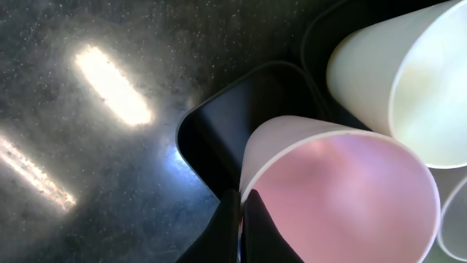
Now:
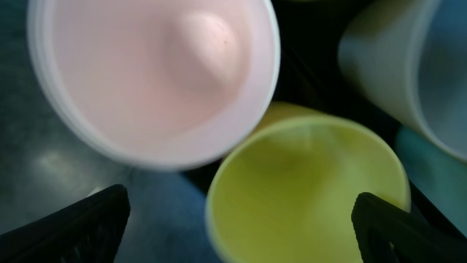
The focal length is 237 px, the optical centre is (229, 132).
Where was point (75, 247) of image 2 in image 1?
on the gripper
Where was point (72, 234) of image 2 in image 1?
on the gripper
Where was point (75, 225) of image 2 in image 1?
on the gripper
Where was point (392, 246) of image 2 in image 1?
on the gripper
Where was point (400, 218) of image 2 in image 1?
on the gripper
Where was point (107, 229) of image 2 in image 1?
on the gripper
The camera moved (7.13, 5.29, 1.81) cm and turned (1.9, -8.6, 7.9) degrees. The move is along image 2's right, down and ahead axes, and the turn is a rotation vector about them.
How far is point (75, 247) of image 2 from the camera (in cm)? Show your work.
Same point in image 1: it moves with the camera, so can't triangulate
Depth by eye ≈ 6.9 cm
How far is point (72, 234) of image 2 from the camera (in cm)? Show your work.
Same point in image 1: it moves with the camera, so can't triangulate
Depth by eye ≈ 6.7 cm
